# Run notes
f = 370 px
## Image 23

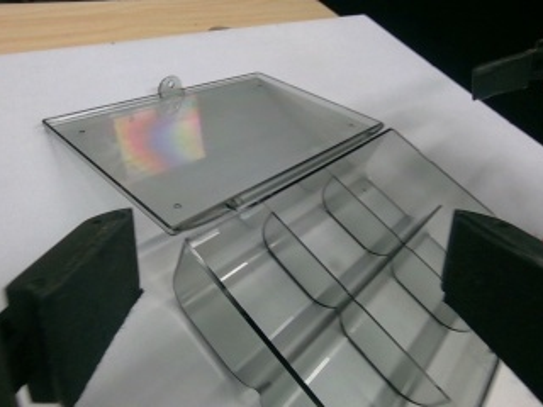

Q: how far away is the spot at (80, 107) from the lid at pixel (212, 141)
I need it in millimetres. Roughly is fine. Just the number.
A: 86
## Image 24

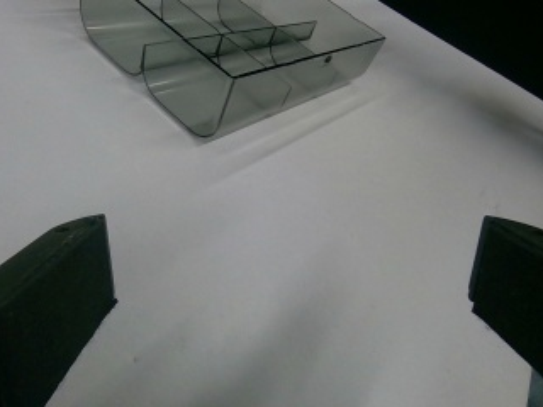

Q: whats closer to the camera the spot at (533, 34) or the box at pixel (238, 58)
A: box at pixel (238, 58)
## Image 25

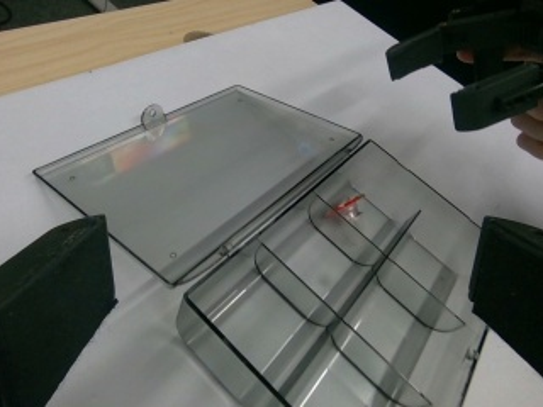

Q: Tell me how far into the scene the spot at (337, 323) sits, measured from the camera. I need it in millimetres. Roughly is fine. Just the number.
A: 223
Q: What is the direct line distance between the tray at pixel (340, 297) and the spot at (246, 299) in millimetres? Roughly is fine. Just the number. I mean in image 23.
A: 56
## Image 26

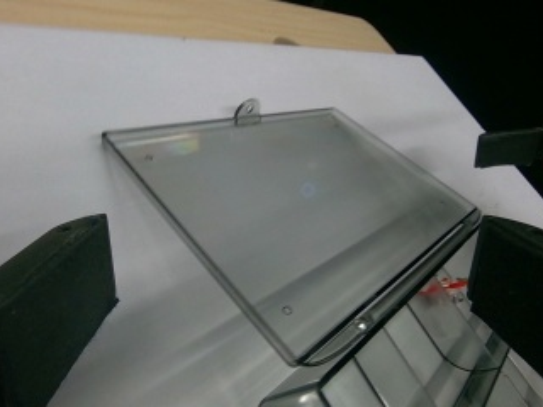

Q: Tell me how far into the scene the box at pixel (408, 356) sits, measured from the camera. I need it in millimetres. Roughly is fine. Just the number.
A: 192
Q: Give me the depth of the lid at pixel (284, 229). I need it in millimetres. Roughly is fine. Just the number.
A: 194
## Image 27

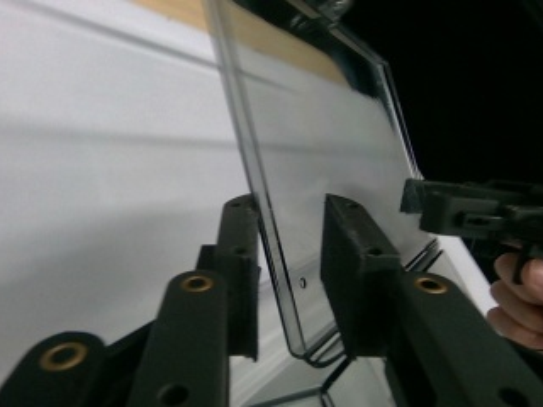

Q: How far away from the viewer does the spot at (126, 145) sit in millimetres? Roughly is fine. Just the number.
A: 144
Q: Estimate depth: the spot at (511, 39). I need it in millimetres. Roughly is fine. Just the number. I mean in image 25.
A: 244
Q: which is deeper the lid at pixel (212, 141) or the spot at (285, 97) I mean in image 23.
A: spot at (285, 97)
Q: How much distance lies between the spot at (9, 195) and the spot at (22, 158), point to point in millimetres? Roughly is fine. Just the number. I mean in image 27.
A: 14
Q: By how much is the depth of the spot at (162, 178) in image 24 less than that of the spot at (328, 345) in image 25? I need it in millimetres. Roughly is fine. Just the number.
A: 37
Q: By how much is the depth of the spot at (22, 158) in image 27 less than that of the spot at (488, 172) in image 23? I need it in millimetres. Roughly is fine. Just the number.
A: 261
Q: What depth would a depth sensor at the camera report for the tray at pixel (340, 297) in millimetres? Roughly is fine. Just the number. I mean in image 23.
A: 209
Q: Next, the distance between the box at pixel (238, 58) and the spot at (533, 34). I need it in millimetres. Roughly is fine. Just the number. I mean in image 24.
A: 476
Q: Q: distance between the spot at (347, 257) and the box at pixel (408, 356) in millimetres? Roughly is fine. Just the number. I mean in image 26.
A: 59
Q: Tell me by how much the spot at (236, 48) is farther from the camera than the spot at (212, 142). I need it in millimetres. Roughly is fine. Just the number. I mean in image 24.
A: 48
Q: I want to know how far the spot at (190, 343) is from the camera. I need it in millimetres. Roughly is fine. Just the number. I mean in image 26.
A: 136
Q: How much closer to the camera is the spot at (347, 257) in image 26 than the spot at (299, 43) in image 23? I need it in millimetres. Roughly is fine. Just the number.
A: 191
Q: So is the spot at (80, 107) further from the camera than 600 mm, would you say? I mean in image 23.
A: no
